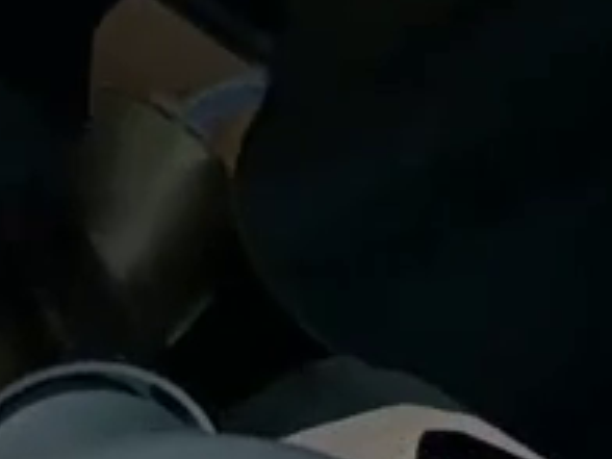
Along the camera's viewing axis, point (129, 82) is 7 inches out.
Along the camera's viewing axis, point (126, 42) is 7 inches out.
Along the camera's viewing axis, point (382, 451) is 7 inches out.
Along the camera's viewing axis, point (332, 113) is 3 inches out.
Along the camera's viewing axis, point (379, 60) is 3 inches out.
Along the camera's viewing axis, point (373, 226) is 3 inches out.
